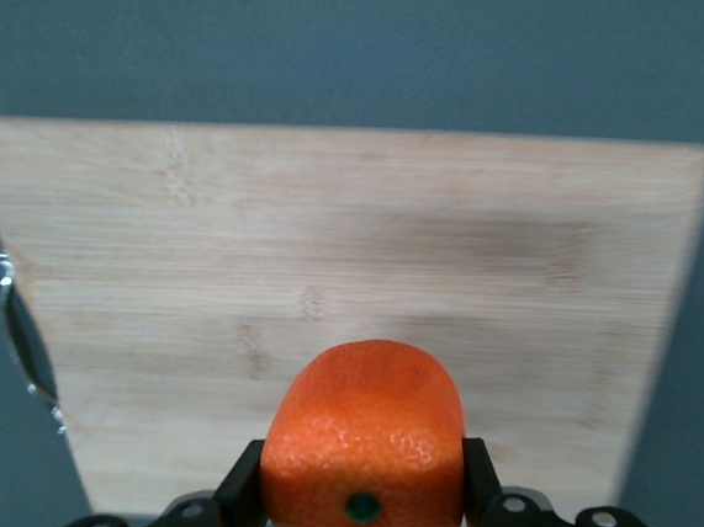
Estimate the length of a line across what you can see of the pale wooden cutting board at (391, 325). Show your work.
Real size ~ 32.6 cm
Edges: (35, 314), (664, 334)
Apparent size = sqrt((664 - 35)**2 + (334 - 314)**2) = 629 px
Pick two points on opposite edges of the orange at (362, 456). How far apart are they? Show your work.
Real size ~ 5.6 cm
Edges: (262, 454), (461, 458)
Apparent size = sqrt((461 - 262)**2 + (458 - 454)**2) = 199 px
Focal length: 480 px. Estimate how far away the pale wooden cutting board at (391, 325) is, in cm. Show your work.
Depth = focal length * real size / apparent size = 480 * 32.6 / 629 = 24.9 cm
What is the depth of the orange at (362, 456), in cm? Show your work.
Depth = focal length * real size / apparent size = 480 * 5.6 / 199 = 13.5 cm
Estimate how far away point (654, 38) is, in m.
0.20
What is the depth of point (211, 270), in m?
0.23
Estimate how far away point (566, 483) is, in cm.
28.9
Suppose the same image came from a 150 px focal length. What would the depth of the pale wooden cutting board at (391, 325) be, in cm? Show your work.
Depth = focal length * real size / apparent size = 150 * 32.6 / 629 = 7.8 cm
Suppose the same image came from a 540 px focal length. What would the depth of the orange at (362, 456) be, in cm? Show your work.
Depth = focal length * real size / apparent size = 540 * 5.6 / 199 = 15.2 cm
